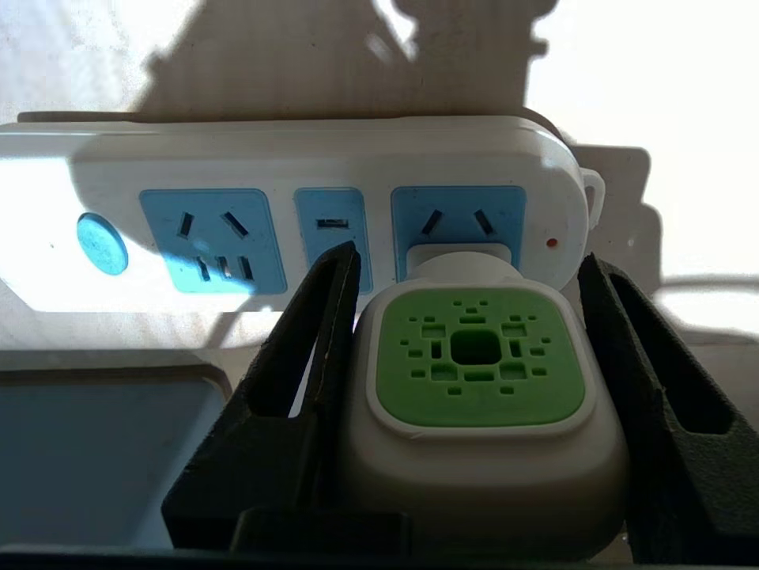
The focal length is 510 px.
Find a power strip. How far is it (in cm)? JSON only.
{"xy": [131, 216], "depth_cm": 15.6}
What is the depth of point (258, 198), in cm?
15.1
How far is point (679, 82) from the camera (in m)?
0.163
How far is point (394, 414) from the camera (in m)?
0.078
